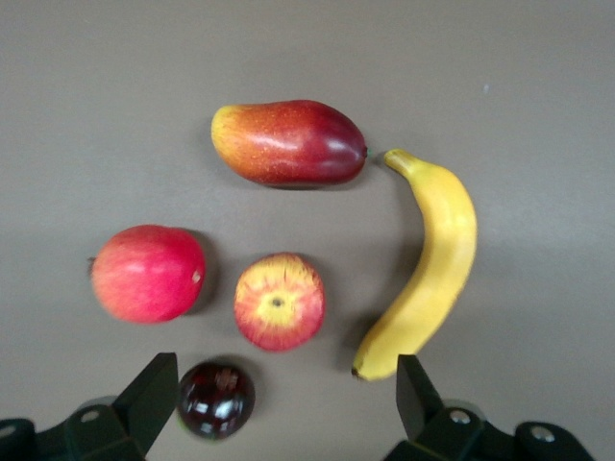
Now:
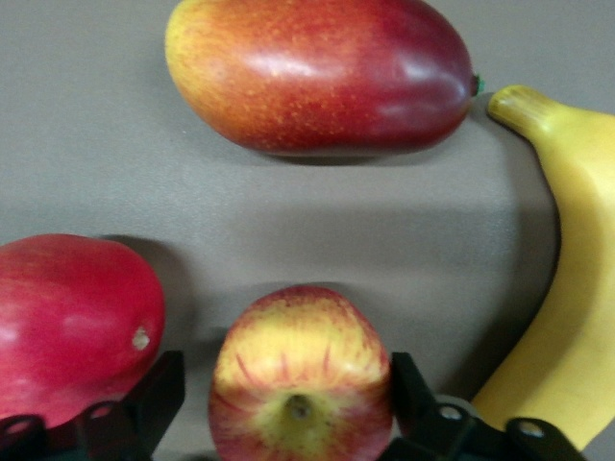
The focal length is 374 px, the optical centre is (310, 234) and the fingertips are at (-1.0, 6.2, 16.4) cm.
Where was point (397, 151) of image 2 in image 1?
[329, 183]
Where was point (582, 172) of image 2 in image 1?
[426, 196]
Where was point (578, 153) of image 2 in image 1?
[424, 186]
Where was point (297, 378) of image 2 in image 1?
[272, 288]
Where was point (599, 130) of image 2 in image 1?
[433, 174]
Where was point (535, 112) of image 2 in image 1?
[405, 164]
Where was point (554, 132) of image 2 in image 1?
[414, 174]
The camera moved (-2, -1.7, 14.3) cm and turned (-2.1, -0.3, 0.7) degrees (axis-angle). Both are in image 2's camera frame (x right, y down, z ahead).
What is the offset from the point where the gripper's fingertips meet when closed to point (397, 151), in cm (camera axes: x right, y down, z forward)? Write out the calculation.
In image 1: (329, 183)
Lens distortion: small
With the camera's turn undone = (329, 183) rotated by (2.1, 0.3, -0.7) degrees = (330, 169)
Parallax in x = 330 - 397 = -67 px
Pixels from centre = 330 - 310 = 20 px
Depth = (focal length · move right - pixels from centre · move ahead) / parallax = (374 · (-2) - 20 · 14.3) / (-67) = (-748 - 286) / (-67) = -1034 / (-67) = 15.4 cm
Right of the camera = (x - centre x) · depth / focal length = (397 - 310) · 15.4 / 374 = 3.6 cm
Down from the camera = (y - centre y) · depth / focal length = (151 - 234) · 15.4 / 374 = -3.4 cm
Offset = (right, down, depth) - fingertips = (3.6, -3.4, 15.4) - (-1.0, 6.2, 16.4) = (4.6, -9.6, -1.0) cm
Between the fingers? no
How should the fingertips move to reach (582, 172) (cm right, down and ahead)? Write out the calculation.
In image 1: (426, 196)
Lens distortion: small
With the camera's turn undone = (426, 196) rotated by (2.1, 0.3, -0.7) degrees = (428, 181)
Parallax in x = 428 - 582 = -154 px
Pixels from centre = 428 - 310 = 118 px
Depth = (focal length · move right - pixels from centre · move ahead) / parallax = (374 · (-2) - 118 · 14.3) / (-154) = (-748 - 1687.4) / (-154) = -2435.4 / (-154) = 15.8 cm
Right of the camera ≈ 11.7 cm
Down from the camera ≈ -2.7 cm
Offset = (right, down, depth) - fingertips = (11.7, -2.7, 15.8) - (-1.0, 6.2, 16.4) = (12.7, -8.9, -0.6) cm
Between the fingers? no
